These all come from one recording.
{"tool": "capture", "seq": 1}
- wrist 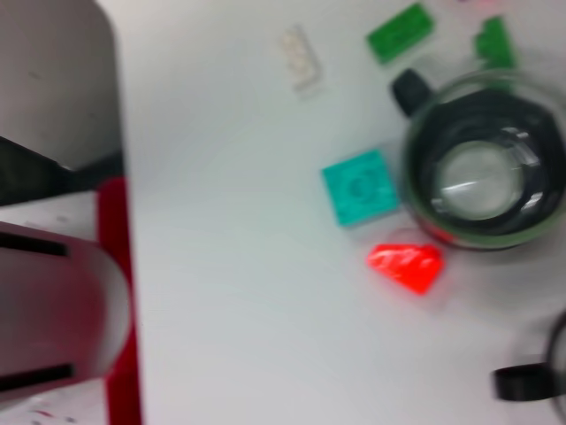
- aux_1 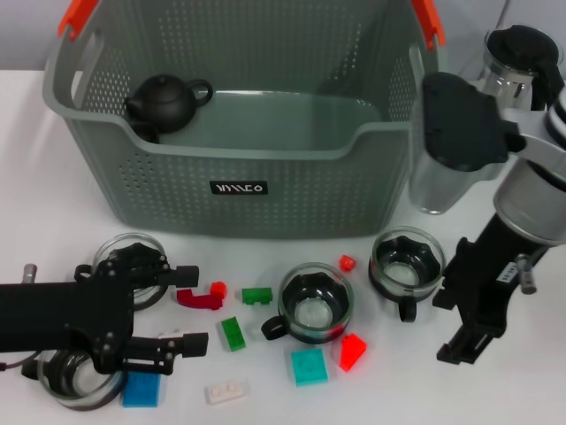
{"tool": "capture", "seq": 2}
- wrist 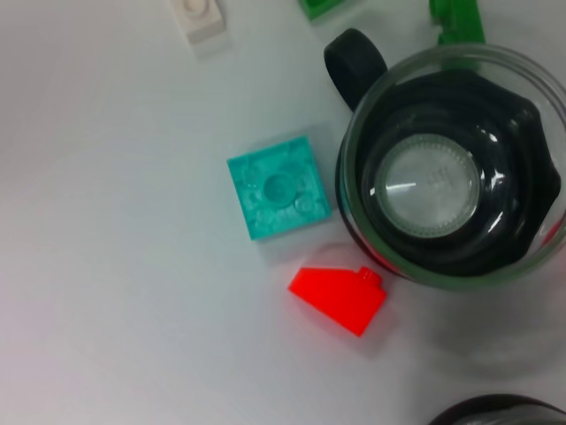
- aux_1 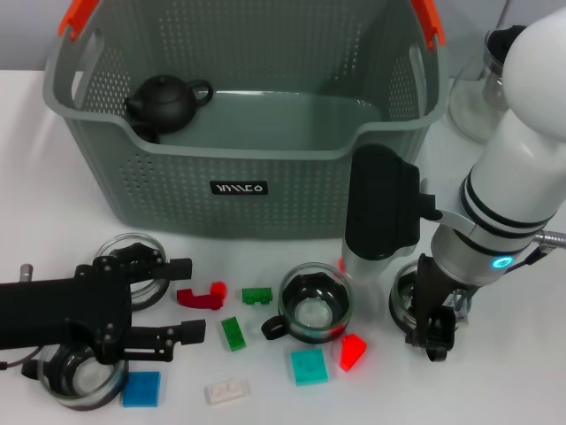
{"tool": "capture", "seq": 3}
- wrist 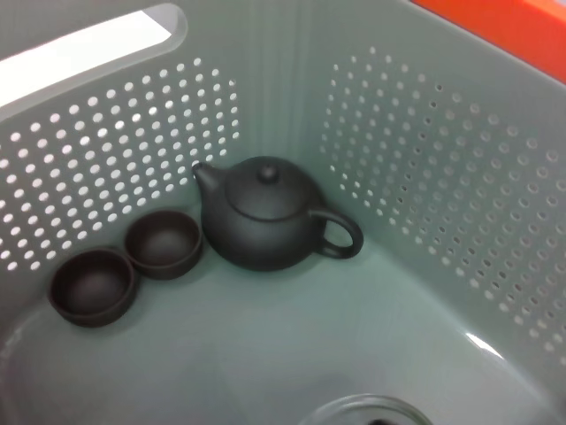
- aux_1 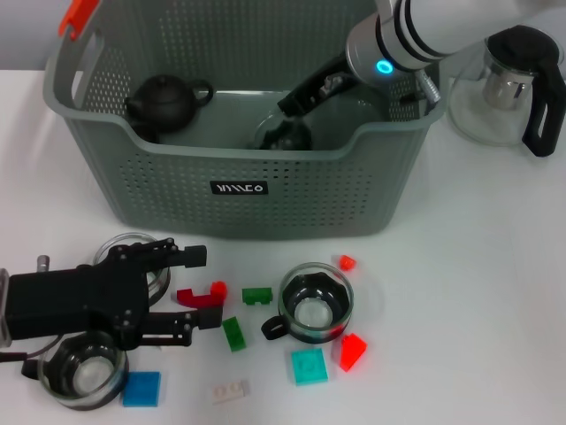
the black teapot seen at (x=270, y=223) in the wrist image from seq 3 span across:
8.2 centimetres
